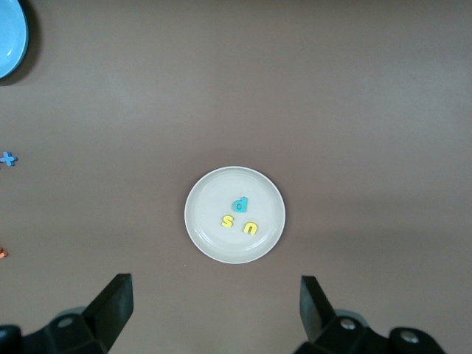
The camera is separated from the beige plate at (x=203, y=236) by 58.5 cm.
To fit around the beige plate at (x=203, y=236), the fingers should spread 20.0 cm.
